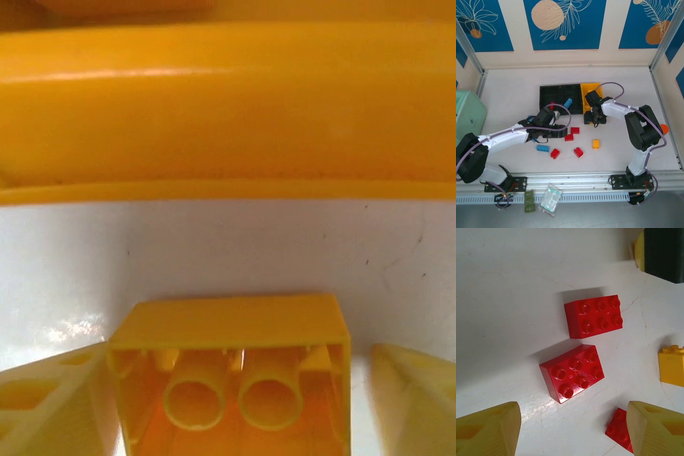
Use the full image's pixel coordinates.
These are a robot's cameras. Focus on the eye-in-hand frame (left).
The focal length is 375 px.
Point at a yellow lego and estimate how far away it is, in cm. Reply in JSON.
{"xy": [229, 329], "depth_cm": 7.5}
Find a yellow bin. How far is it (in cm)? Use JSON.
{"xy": [247, 95], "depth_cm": 4.2}
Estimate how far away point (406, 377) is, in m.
0.075
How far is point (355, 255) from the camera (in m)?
0.089
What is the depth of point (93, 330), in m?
0.100
